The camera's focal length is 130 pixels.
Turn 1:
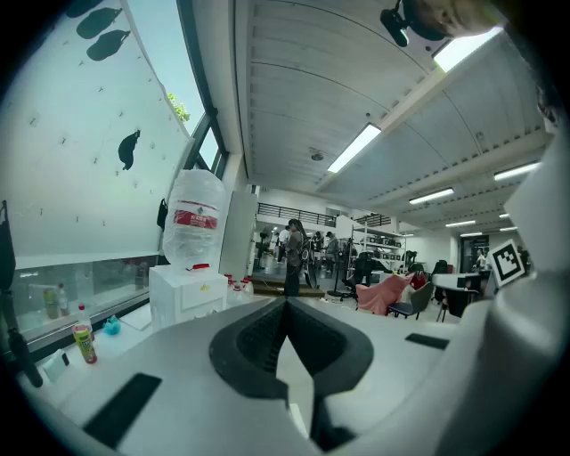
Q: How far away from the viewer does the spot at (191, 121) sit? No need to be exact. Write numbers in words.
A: one hundred eight centimetres
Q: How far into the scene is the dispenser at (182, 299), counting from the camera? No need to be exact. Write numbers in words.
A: forty-two centimetres
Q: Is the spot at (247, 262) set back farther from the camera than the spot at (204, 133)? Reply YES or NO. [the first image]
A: YES
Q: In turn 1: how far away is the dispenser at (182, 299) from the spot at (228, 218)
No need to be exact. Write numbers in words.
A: one hundred eighty-five centimetres
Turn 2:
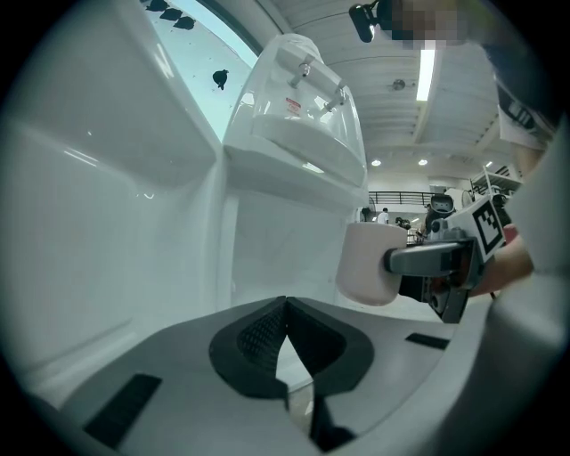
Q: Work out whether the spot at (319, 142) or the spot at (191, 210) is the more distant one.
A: the spot at (319, 142)
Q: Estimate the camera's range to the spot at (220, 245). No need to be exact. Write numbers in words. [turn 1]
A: two hundred six centimetres
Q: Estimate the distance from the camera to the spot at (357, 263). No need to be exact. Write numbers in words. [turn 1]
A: two hundred sixty-one centimetres
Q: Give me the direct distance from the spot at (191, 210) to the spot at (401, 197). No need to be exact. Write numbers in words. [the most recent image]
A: eight hundred five centimetres
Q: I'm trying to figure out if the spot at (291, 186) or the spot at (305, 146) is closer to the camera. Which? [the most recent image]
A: the spot at (305, 146)
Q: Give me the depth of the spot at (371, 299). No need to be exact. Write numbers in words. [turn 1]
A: one hundred sixty-five centimetres
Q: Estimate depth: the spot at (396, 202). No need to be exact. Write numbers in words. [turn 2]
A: five hundred fifty-seven centimetres
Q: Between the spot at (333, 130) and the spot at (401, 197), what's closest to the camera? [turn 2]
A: the spot at (333, 130)
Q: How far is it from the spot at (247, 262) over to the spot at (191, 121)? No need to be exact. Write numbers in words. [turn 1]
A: two hundred eighteen centimetres
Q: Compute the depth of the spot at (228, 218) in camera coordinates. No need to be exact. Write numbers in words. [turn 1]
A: two hundred fourteen centimetres
